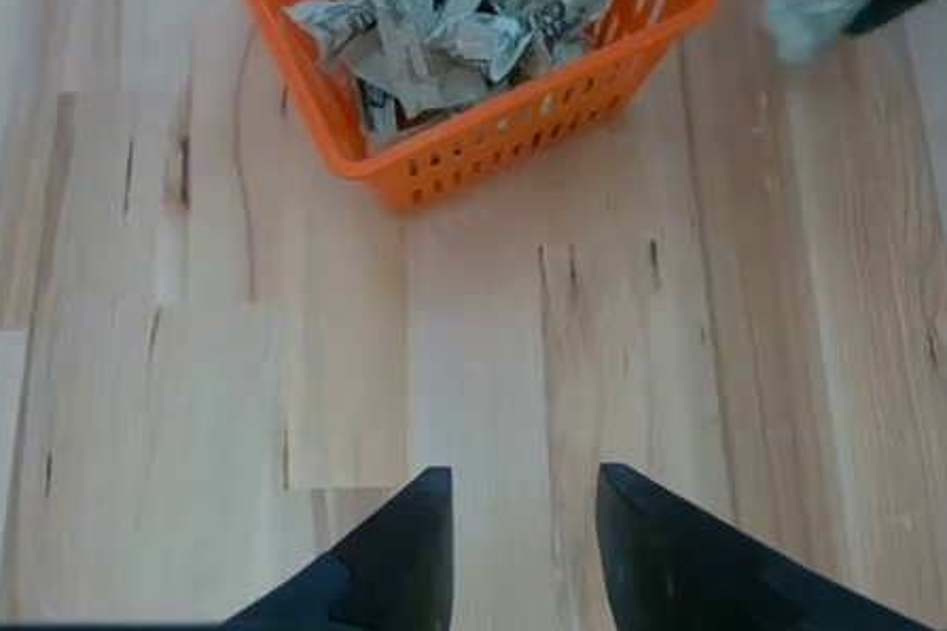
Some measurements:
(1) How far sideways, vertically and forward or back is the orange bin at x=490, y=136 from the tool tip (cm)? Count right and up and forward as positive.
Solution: (-0.4, 5.3, 11.2)
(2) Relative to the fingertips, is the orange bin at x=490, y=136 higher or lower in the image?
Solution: higher
